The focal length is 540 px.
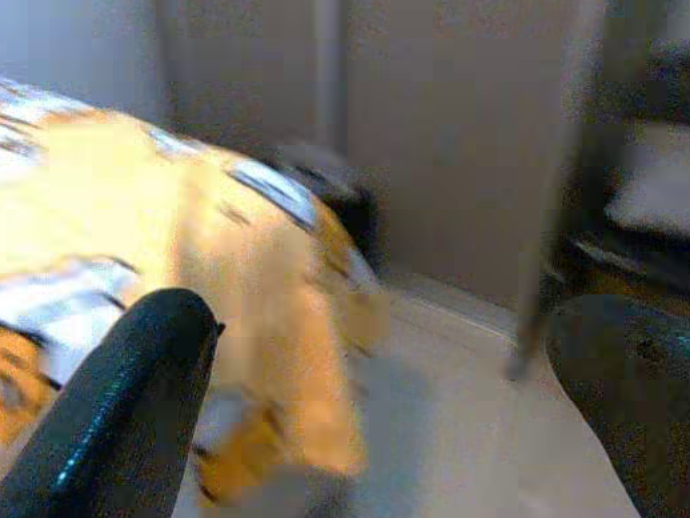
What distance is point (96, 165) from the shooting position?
0.620 m

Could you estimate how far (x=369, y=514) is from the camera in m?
0.876

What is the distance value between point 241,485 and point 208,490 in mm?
49

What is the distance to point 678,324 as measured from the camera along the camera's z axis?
0.077 meters

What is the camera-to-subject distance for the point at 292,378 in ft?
2.024

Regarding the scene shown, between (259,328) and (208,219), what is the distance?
0.125 m

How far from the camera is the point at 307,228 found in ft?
2.043

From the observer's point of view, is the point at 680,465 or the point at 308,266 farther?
the point at 308,266

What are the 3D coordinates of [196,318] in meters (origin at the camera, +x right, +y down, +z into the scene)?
(-0.026, 0.011, 0.094)

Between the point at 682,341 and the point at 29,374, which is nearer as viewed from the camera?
the point at 682,341

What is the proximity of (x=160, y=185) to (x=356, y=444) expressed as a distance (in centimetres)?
38.0

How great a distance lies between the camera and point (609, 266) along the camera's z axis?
0.968 meters

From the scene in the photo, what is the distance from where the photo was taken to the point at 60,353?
0.425 meters

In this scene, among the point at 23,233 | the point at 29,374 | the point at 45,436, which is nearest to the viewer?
the point at 45,436

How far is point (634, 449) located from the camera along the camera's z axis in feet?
0.262

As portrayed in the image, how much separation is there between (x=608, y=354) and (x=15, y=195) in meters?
0.606

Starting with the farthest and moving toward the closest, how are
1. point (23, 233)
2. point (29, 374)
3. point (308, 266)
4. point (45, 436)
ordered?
1. point (308, 266)
2. point (23, 233)
3. point (29, 374)
4. point (45, 436)

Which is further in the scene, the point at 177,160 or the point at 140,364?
the point at 177,160

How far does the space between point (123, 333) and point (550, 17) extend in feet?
3.492

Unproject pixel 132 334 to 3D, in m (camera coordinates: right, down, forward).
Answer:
(-0.031, 0.011, 0.079)

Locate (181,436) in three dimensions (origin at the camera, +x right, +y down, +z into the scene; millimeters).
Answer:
(-26, 29, 86)

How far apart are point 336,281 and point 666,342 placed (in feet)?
1.916

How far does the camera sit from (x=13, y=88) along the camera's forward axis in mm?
963
